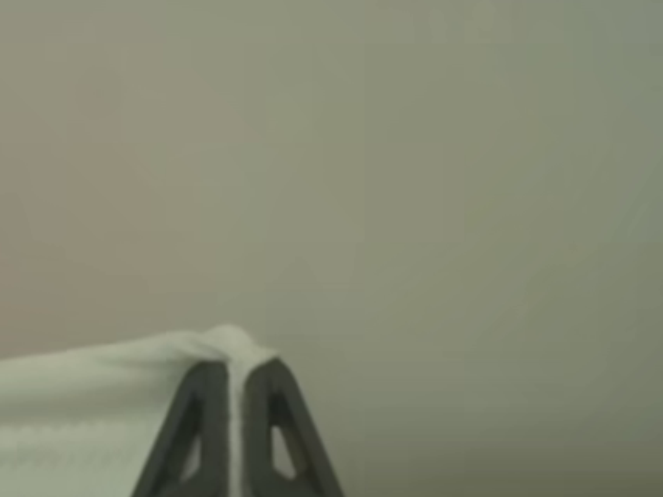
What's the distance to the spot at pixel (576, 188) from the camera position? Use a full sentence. From where the picture was taken, the spot at pixel (576, 188) is about 15.4 in away.
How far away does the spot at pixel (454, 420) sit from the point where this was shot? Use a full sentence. The camera sees the spot at pixel (454, 420) at a depth of 17.4 in.
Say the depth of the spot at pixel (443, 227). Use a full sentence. Relative to the camera, the spot at pixel (443, 227) sits at a depth of 15.5 in.
